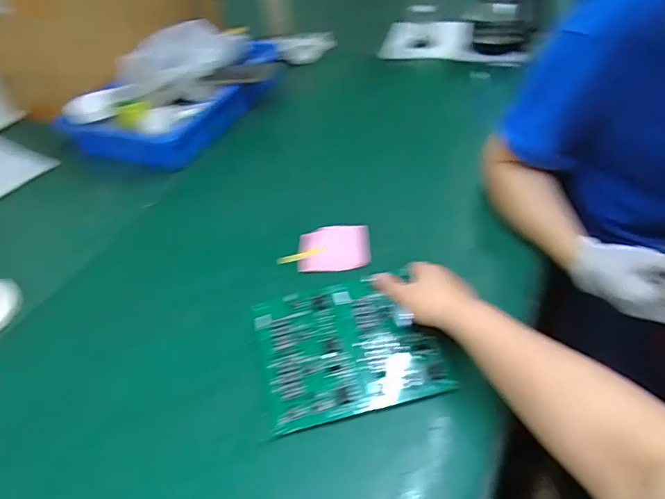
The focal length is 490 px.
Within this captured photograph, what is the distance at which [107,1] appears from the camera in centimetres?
101.6

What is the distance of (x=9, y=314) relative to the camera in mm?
691

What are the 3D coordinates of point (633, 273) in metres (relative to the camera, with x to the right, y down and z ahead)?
(0.330, 0.026, 0.535)

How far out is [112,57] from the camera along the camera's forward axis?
106.2cm

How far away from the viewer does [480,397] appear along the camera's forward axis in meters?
0.52

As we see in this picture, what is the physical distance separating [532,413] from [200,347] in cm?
42.0

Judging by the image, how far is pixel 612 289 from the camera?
555 millimetres

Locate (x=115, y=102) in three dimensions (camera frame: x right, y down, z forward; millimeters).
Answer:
(-413, -279, 928)

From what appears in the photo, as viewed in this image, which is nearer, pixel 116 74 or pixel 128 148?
pixel 128 148

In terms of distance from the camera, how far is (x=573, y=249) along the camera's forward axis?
0.58 m

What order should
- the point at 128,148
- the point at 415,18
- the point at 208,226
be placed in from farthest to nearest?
the point at 415,18 > the point at 128,148 > the point at 208,226

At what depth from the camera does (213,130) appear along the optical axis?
0.97 meters

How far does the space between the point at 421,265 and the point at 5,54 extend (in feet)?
3.27

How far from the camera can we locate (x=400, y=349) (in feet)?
1.84

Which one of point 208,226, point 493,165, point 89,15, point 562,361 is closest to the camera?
point 562,361

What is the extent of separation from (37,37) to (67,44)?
0.06 meters

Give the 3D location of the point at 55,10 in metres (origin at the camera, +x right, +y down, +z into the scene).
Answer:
(-0.559, -0.481, 0.983)

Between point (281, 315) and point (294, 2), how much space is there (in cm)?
107.2

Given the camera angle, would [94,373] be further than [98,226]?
No

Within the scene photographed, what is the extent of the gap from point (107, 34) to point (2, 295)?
61.9 cm

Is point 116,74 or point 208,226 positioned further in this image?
point 116,74

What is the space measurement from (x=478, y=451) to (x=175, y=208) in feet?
2.01

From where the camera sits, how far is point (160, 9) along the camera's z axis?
1059mm
